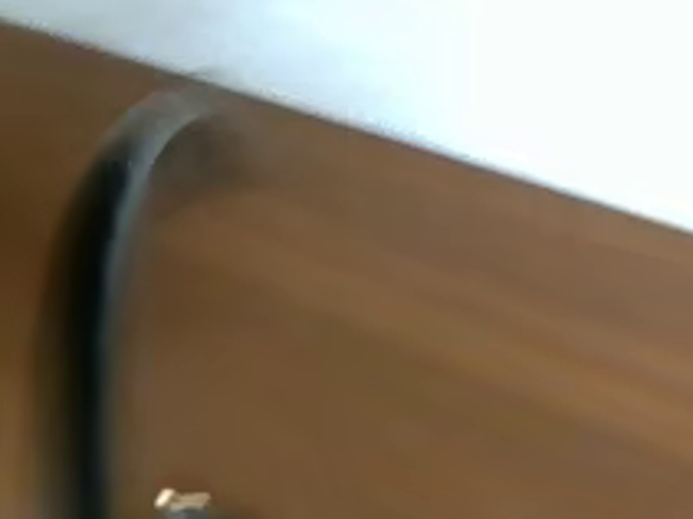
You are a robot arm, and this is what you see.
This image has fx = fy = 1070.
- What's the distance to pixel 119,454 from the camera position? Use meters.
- about 0.679 m
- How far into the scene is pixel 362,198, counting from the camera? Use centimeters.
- about 78.0 cm
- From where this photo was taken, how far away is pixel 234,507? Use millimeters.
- about 645 mm
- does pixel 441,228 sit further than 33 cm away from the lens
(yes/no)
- yes
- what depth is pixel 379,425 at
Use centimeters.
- about 66.7 cm
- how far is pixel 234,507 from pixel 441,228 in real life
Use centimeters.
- about 24.1 cm
